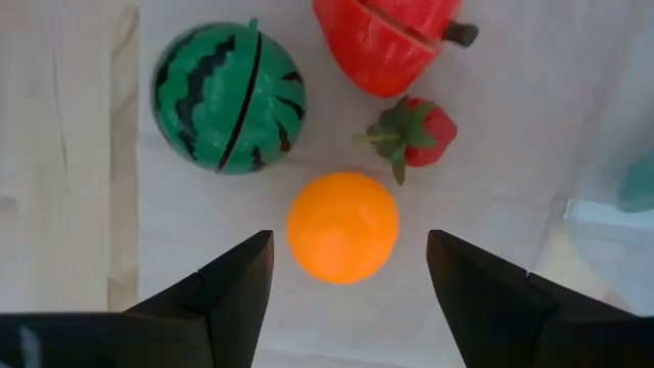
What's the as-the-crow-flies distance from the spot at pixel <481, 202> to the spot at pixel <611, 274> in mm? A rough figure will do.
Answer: 91 mm.
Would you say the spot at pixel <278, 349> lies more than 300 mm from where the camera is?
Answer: No.
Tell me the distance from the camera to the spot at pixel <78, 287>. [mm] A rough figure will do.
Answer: 207 mm.
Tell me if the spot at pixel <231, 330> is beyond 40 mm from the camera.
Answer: Yes.
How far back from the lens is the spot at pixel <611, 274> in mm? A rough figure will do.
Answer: 190 mm.
